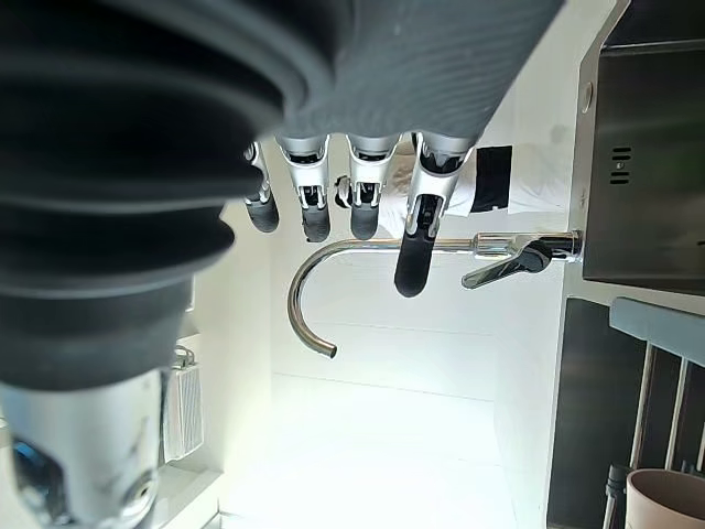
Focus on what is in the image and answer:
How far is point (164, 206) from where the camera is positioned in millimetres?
54

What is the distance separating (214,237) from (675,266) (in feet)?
1.786

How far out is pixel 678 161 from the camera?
0.404 m

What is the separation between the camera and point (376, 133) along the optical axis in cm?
9.0

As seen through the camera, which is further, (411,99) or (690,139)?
(690,139)

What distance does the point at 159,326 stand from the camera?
6.0 cm

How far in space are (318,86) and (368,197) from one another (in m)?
0.116

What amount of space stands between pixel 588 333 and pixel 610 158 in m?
0.235

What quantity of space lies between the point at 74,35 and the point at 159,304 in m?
0.038

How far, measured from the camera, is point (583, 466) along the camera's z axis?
50.5 cm

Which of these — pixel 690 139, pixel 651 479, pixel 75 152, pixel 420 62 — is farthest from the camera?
pixel 690 139

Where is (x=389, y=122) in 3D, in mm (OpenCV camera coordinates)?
(13, -39, 85)

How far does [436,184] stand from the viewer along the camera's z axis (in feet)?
0.441

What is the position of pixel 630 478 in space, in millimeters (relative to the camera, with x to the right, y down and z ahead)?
(248, 166, 292)

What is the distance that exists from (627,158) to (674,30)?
0.465 ft

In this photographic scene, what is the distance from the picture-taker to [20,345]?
0.050 meters

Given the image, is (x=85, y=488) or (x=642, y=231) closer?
(x=85, y=488)

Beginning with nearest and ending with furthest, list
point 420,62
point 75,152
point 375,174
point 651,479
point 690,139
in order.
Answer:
1. point 75,152
2. point 420,62
3. point 375,174
4. point 651,479
5. point 690,139

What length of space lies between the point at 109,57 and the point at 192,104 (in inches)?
0.43

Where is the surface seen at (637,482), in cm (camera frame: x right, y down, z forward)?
(25.4, 16.9, 29.2)

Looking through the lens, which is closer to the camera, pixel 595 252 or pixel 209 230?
pixel 209 230

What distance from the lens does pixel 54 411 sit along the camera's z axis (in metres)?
0.055

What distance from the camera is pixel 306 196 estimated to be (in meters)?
0.171
